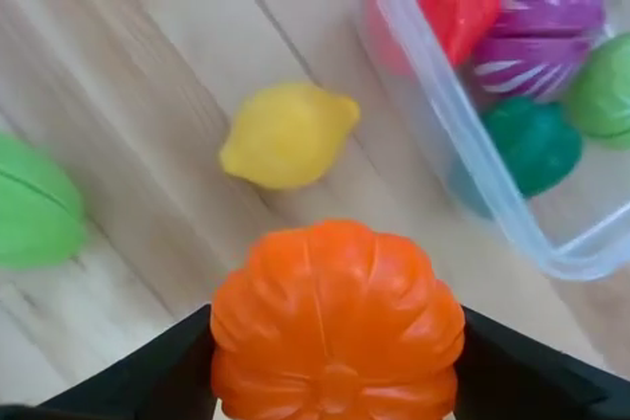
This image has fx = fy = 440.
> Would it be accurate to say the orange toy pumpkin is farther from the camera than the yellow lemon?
No
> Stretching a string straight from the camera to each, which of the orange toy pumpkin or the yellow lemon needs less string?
The orange toy pumpkin
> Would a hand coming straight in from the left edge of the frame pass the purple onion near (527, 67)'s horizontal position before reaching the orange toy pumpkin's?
No
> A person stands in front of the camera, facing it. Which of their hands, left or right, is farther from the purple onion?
Right
